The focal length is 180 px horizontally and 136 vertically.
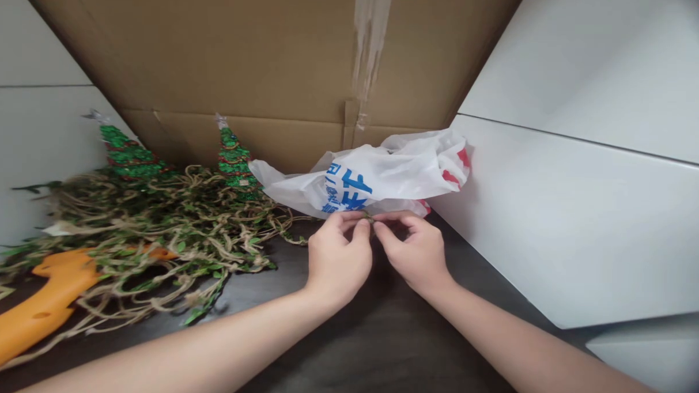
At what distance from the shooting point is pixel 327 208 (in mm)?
265

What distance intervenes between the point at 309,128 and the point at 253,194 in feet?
0.678

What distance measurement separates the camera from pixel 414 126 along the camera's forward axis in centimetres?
36.6

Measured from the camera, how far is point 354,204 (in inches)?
10.14

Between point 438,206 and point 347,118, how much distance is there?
0.292 metres

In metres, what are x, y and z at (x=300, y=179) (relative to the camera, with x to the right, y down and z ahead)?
(-0.065, -0.029, 0.239)

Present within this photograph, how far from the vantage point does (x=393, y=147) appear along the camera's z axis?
32.3cm

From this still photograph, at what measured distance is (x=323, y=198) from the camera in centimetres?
26.3

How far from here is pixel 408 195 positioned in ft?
0.732

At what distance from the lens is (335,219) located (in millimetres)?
233

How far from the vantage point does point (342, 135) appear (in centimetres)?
37.1

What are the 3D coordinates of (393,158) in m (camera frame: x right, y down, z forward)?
(0.052, -0.058, 0.217)

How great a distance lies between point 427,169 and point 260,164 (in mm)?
261

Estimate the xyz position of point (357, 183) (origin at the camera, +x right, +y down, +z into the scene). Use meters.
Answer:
(0.010, -0.020, 0.225)

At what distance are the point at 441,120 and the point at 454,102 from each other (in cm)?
4.1

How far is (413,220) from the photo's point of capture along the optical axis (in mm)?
235
